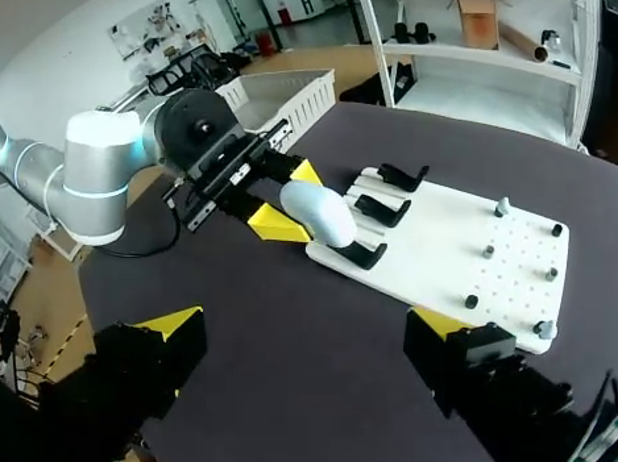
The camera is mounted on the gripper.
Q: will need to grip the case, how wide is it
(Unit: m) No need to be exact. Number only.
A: 0.03
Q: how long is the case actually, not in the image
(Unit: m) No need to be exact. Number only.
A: 0.06
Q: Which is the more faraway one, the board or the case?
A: board
